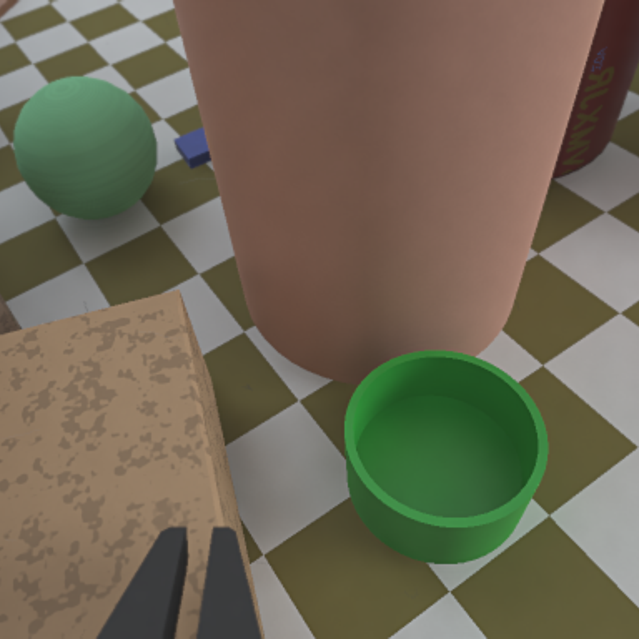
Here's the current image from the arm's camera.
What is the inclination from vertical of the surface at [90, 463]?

90 degrees

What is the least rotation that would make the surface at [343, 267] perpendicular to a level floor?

0 degrees

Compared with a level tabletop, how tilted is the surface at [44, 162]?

63 degrees

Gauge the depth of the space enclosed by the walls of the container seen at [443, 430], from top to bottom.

0.6 in

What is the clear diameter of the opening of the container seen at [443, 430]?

1.3 in

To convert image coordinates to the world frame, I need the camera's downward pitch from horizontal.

52 degrees

